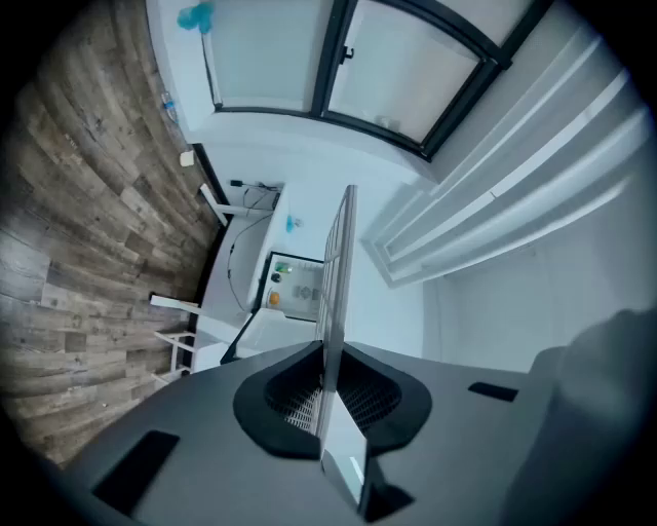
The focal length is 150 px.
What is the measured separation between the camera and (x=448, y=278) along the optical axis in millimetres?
2029

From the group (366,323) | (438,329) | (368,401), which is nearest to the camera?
(368,401)

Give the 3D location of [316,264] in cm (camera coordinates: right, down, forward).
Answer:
(-7.9, 0.3, 103.7)

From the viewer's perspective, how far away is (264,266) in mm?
951

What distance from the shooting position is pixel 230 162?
0.901m

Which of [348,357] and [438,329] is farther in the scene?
[438,329]

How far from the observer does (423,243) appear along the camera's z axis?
1371mm

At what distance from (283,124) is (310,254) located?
44.12 inches

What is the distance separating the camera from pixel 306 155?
0.856 m

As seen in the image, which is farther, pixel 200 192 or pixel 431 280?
pixel 431 280

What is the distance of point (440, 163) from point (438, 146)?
14.4cm

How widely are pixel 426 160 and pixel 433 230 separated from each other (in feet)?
1.865

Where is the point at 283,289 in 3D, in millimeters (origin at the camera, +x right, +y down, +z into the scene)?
(-336, 189, 1133)

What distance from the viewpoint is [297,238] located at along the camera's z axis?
1578 millimetres

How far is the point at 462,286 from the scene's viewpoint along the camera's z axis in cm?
197.1

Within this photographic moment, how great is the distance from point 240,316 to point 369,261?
4.544ft

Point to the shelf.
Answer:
(336,276)

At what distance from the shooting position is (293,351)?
8.7 cm
